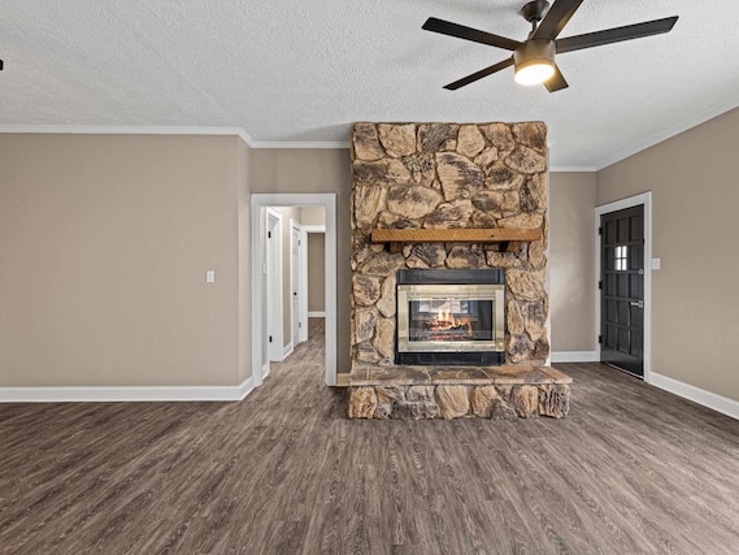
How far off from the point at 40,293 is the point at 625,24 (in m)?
5.17

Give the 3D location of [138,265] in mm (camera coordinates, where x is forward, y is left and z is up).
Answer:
(4019, 2228, 112)

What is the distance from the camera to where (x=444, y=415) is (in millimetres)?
3367

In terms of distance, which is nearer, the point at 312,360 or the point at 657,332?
the point at 657,332

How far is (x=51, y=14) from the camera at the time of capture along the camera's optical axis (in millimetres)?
2275

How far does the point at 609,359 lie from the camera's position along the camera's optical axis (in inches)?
201

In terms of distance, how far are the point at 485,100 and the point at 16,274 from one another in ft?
15.1

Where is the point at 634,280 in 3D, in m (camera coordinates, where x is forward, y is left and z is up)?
(4.60, -3.05, -0.03)

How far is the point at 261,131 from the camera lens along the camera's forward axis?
13.4 ft

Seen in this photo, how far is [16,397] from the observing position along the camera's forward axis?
13.2 ft

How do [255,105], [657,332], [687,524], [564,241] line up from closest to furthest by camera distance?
[687,524] < [255,105] < [657,332] < [564,241]

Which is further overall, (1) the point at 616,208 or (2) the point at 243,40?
(1) the point at 616,208

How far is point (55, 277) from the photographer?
13.2ft

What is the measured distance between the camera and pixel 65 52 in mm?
2667

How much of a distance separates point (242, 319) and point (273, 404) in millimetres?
902

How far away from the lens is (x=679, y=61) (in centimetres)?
268

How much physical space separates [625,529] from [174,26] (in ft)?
11.6

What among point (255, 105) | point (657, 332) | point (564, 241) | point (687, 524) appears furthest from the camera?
point (564, 241)

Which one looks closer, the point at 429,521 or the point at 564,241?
the point at 429,521

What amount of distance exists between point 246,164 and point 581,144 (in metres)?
3.62

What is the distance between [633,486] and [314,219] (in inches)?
277

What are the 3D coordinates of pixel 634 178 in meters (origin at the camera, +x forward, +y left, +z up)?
(4.57, -3.03, 1.13)

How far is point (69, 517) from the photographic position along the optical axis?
215 cm
